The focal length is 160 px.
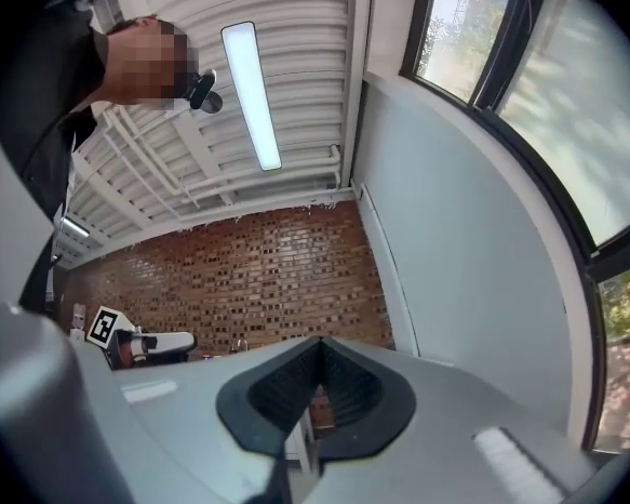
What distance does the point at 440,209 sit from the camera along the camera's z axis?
0.640m

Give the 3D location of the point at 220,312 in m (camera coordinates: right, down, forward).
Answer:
(-0.964, 0.605, 1.487)

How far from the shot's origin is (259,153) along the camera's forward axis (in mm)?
1297

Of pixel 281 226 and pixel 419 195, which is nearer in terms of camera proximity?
pixel 419 195

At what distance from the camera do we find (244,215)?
1.976m

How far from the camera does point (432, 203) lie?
68.6 cm

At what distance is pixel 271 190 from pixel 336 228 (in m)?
1.154

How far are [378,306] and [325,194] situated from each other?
4.892 ft

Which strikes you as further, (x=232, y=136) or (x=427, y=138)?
(x=232, y=136)

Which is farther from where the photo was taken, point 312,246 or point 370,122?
point 312,246

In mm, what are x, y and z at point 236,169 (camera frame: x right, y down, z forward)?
(-995, -1038, 1834)

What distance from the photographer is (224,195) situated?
6.423 feet

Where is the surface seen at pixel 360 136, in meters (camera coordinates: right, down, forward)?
(0.456, -1.193, 1.453)

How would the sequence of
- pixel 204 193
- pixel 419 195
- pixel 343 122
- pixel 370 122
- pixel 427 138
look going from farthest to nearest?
pixel 204 193 > pixel 343 122 > pixel 370 122 > pixel 419 195 > pixel 427 138

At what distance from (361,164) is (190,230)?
2.311 meters

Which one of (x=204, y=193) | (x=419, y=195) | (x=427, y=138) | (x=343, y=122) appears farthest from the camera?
(x=204, y=193)

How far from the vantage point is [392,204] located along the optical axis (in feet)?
3.634

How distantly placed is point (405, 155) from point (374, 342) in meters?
1.487

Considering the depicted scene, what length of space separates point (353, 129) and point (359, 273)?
146.2 centimetres

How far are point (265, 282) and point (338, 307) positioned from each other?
2.514 feet

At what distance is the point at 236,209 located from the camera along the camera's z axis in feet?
6.152

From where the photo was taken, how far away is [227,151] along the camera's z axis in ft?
5.251

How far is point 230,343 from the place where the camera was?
1358mm
